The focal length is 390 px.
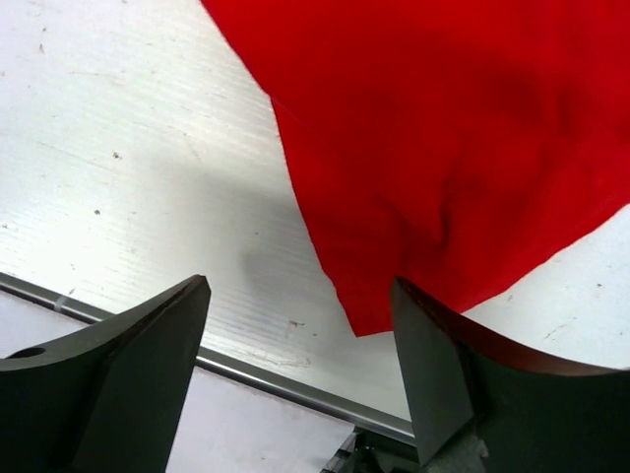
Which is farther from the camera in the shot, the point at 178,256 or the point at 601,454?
the point at 178,256

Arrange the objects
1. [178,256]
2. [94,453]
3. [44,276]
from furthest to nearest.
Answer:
[44,276] > [178,256] > [94,453]

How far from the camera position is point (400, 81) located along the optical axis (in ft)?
0.410

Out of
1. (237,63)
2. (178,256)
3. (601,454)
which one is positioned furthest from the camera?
(178,256)

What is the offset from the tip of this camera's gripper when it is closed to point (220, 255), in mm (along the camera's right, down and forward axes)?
(-39, -10, 32)

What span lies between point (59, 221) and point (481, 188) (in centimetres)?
19.4

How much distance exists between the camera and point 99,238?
190 millimetres

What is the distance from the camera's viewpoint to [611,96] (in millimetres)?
117

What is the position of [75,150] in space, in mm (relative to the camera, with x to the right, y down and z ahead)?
(-104, -40, 166)

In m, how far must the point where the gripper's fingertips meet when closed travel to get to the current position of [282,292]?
0.039

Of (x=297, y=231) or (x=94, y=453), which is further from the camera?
(x=297, y=231)

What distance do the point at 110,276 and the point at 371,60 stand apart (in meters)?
0.168

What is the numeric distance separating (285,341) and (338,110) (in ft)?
0.405

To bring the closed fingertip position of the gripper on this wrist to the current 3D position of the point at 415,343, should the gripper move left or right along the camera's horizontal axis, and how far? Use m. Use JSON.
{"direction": "right", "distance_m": 0.036}

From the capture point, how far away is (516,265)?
151 mm

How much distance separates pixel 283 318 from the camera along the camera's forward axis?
0.196 metres

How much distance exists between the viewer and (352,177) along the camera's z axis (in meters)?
0.146

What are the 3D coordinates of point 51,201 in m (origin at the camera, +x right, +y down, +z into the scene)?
(-0.127, -0.020, 0.183)

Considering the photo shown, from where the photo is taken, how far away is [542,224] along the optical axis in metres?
0.140

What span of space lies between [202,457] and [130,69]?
0.265 metres

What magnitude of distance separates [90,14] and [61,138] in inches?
2.16

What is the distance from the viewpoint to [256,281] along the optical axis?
186mm

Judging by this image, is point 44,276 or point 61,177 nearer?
point 61,177

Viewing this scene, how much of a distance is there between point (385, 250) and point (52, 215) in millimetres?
162

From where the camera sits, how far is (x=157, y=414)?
101mm

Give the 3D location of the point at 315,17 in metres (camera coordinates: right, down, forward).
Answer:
(0.000, -0.070, 0.118)

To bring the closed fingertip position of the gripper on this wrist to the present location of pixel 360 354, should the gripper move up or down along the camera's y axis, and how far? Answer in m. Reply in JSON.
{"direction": "down", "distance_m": 0.041}
